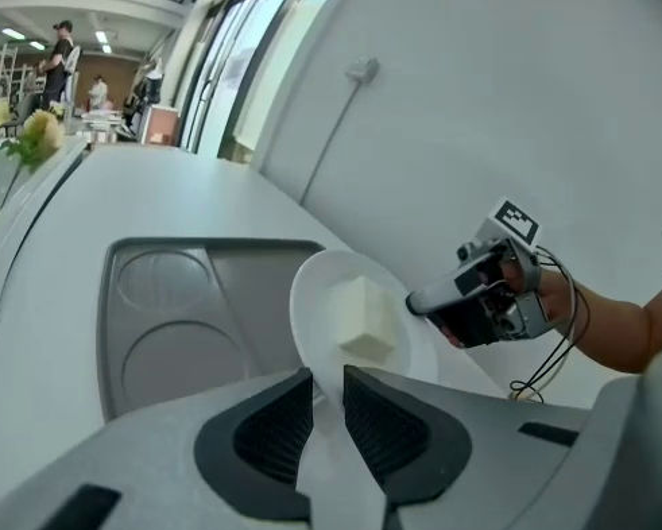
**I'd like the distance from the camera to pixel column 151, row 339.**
13.3 cm

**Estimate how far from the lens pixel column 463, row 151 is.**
45.8 cm

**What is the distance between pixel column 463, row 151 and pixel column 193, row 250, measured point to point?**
64.4 cm

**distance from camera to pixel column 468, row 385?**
35.3 cm

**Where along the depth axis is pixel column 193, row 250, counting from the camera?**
22.3 cm

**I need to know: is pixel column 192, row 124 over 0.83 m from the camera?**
yes

